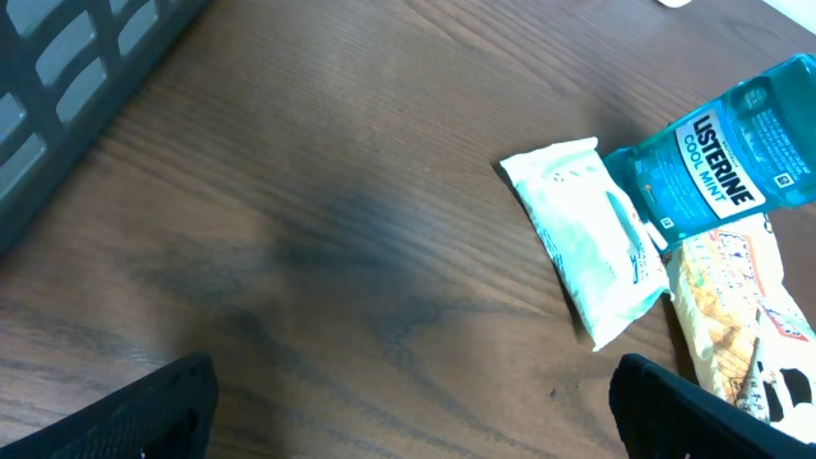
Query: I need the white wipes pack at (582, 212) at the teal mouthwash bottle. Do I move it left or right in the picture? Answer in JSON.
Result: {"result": "right"}
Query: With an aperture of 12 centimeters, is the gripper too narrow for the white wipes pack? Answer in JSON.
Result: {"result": false}
